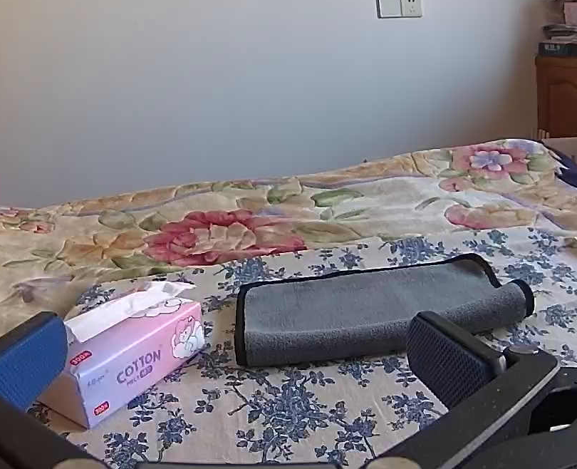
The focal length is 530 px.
Q: Work out how far the blue-flowered cloth at 286,406 is from the camera's viewpoint. Give it in cm.
A: 41.9 cm.
Q: does the spot at 283,68 sit closer to the lens than the pink cotton tissue box at 136,353 does
Yes or no?
A: No.
Q: Estimate the distance from the camera to the spot at 361,446. Give it in cm.
A: 36.4 cm.
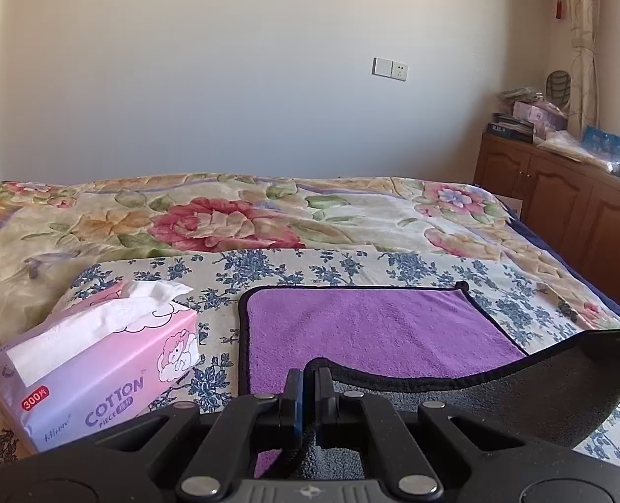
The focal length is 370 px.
Q: Work out how far the purple towel at 372,330 is from the camera's viewpoint. Give it in cm.
A: 35.2 cm.
Q: does the pink tissue box at 100,371 sit closer to the lens than the floral blanket at 229,218 does
Yes or no?
A: Yes.
Q: Estimate the distance from the camera to the wooden cabinet at 595,212. Give it in cm.
A: 107.4 cm.
